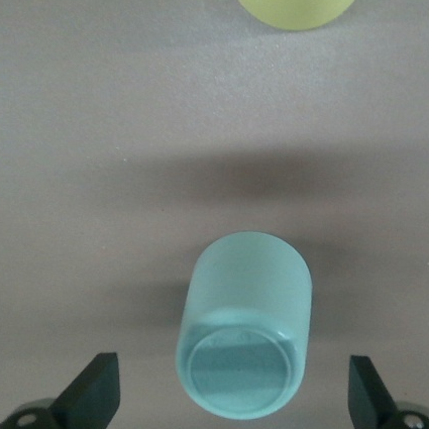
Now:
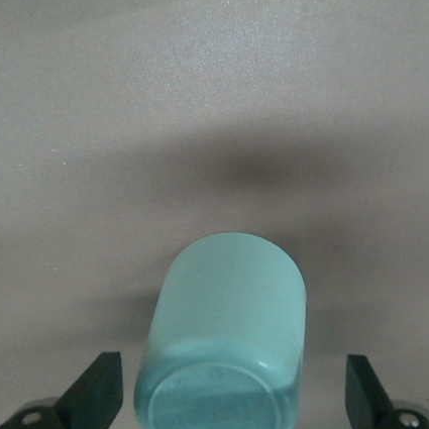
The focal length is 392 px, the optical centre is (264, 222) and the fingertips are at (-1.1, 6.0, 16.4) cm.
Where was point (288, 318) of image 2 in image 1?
[299, 303]
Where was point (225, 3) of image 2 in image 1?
[275, 47]
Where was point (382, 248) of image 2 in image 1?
[379, 256]
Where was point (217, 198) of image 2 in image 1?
[244, 202]
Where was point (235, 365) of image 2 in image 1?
[259, 331]
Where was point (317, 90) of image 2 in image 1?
[341, 123]
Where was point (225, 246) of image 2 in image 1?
[248, 241]
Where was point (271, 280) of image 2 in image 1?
[286, 270]
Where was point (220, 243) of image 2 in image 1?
[244, 239]
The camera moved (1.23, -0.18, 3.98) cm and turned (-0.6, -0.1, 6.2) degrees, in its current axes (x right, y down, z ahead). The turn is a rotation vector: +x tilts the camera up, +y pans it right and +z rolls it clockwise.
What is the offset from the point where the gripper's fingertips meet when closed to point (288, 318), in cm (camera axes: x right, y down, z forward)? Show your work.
In image 1: (299, 303)
Lens distortion: small
With the camera's turn undone = (299, 303) rotated by (0.6, 0.1, -6.2) degrees = (308, 294)
Parallax in y = 294 - 318 = -24 px
Pixels from centre = 294 - 222 = 72 px
Depth = (focal length × move down - pixels from centre × move ahead) / parallax = (392 × (-0.18) - 72 × 3.98) / (-24) = (-70.56 - 286.56) / (-24) = -357.12 / (-24) = 14.9 cm
Right of the camera = (x - centre x) × depth / focal length = (288 - 264) × 14.9 / 392 = 0.9 cm
Down from the camera = (y - centre y) × depth / focal length = (318 - 222) × 14.9 / 392 = 3.6 cm
Offset = (right, down, depth) - fingertips = (0.9, 3.6, 14.9) - (-1.1, 6.0, 16.4) = (2.0, -2.4, -1.5) cm
Is that point where the fingertips would close? no
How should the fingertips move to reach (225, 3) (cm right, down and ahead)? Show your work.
In image 1: (275, 47)
Lens distortion: small
With the camera's turn undone = (275, 47) rotated by (0.6, 0.1, -6.2) degrees = (256, 42)
Parallax in y = 42 - 3 = 39 px
Pixels from centre = 42 - 222 = -180 px
Depth = (focal length × move down - pixels from centre × move ahead) / parallax = (392 × (-0.18) - (-180) × 3.98) / 39 = (-70.56 - (-716.4)) / 39 = 645.84 / 39 = 16.6 cm
Right of the camera = (x - centre x) × depth / focal length = (225 - 264) × 16.6 / 392 = -1.7 cm
Down from the camera = (y - centre y) × depth / focal length = (3 - 222) × 16.6 / 392 = -9.3 cm
Offset = (right, down, depth) - fingertips = (-1.7, -9.3, 16.6) - (-1.1, 6.0, 16.4) = (-0.6, -15.3, 0.2) cm
Is that point where the fingertips would close? no
